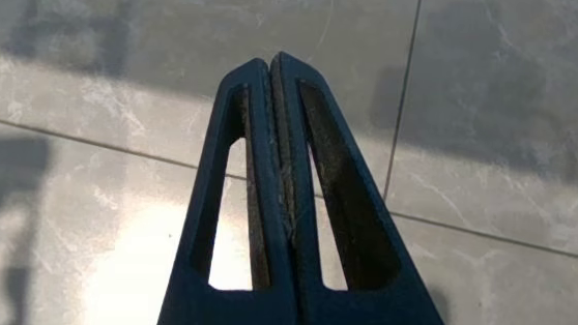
depth from camera for the point at <29, 72>
a) 42 centimeters b) 70 centimeters c) 15 centimeters d) 25 centimeters
Answer: b
depth from camera for the point at <144, 225>
a) 45 centimeters b) 100 centimeters c) 30 centimeters d) 67 centimeters
Answer: d
depth from camera for the point at <570, 116>
a) 116 centimeters b) 71 centimeters c) 190 centimeters d) 311 centimeters
Answer: b
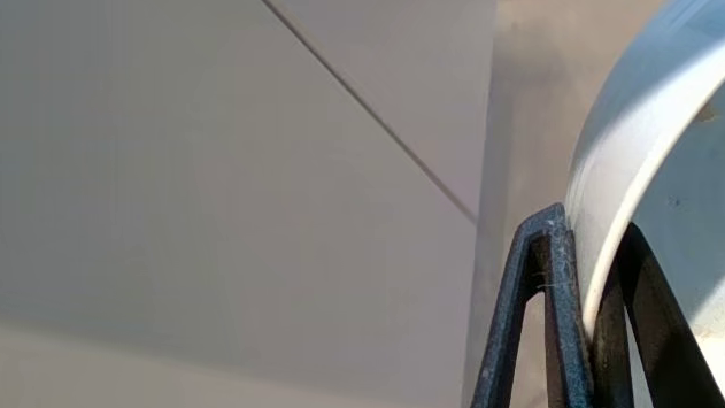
depth from camera for the point at <20, 113>
a) 16 centimeters b) 4 centimeters c) 8 centimeters d) 31 centimeters
Answer: d
depth from camera for the point at <337, 108>
a) 51 centimeters b) 106 centimeters
Answer: a
depth from camera for the point at <511, 61>
a) 23 centimeters b) 12 centimeters c) 44 centimeters d) 86 centimeters
Answer: d
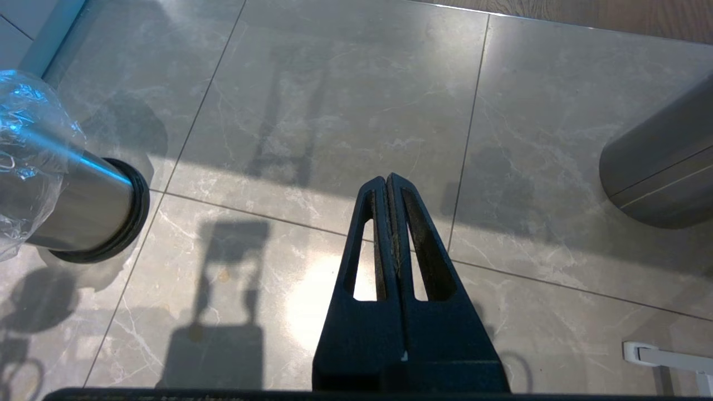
depth from camera for the point at <279, 114>
a) 29 centimeters b) 78 centimeters c) 47 centimeters d) 17 centimeters
Answer: b
depth from camera for the point at <336, 55>
a) 81 centimeters b) 44 centimeters
Answer: a
depth from camera for the point at <303, 331>
a) 33 centimeters b) 65 centimeters
Answer: b
